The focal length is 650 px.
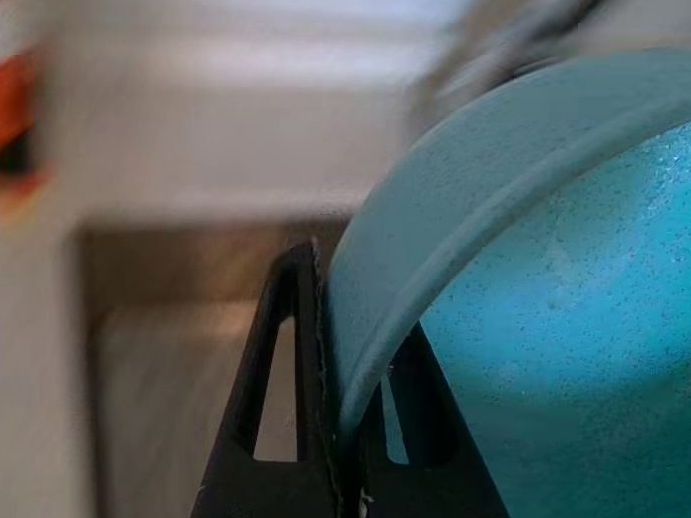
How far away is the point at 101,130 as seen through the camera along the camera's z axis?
1.247ft

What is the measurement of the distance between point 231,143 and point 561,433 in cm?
29.0

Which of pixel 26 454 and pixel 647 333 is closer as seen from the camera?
pixel 647 333

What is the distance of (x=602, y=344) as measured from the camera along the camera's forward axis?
0.576 feet

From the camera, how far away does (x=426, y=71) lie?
47.6cm

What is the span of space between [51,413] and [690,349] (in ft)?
0.937

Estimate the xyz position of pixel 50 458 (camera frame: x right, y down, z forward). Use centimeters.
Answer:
(-15.2, 10.3, 31.2)

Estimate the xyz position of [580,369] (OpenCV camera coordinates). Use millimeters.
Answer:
(61, 29, 178)

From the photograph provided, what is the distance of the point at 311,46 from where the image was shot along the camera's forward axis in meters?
0.437

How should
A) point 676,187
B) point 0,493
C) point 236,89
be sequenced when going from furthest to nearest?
point 236,89 → point 0,493 → point 676,187

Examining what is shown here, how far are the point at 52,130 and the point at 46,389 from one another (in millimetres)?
153

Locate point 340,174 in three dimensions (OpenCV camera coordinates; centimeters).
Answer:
(-0.5, -5.5, 43.4)

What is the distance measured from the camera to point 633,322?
0.173 metres

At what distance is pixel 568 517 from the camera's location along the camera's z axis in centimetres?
17.5

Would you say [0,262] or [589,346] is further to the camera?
[0,262]

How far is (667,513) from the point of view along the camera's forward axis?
0.568 ft

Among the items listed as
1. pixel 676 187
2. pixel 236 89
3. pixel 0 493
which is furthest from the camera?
pixel 236 89

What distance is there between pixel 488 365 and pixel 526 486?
35 mm

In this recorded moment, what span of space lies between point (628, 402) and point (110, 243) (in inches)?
11.11

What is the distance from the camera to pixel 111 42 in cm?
38.9

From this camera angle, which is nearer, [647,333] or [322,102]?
[647,333]

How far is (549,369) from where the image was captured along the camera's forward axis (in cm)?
17.8

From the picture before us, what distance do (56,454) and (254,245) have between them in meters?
0.169
